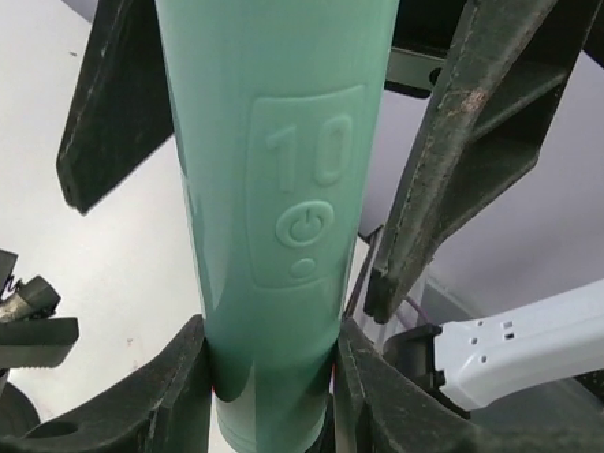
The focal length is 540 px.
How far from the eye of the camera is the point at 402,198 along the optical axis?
9.5cm

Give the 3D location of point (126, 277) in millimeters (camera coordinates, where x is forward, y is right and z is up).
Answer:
(498, -165, -48)

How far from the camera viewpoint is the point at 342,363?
0.362 ft

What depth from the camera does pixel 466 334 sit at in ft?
1.418

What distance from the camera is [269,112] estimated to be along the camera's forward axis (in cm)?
7.7

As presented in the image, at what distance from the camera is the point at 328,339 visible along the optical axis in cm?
11.9

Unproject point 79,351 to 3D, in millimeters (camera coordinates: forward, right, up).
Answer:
(436, -185, -104)

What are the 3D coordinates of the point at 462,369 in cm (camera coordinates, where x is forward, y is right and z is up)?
(41.5, 12.7, -11.3)

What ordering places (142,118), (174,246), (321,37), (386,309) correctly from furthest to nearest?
(174,246) → (142,118) → (386,309) → (321,37)

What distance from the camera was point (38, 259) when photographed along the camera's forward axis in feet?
1.510

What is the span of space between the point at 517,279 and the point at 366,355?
712 mm

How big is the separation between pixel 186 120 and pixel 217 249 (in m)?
0.025

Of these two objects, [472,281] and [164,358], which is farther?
[472,281]

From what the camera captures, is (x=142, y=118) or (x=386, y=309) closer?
(x=386, y=309)

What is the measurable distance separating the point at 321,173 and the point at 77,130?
0.055 meters

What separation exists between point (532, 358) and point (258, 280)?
1.152 feet

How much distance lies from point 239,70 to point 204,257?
42 millimetres

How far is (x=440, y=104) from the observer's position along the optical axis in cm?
9.6

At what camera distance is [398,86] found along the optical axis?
0.168 meters

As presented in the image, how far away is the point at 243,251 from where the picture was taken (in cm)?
9.5

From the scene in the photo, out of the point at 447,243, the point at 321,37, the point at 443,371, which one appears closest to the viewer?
the point at 321,37

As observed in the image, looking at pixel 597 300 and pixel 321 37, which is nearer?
pixel 321 37

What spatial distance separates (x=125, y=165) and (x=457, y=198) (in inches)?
3.04
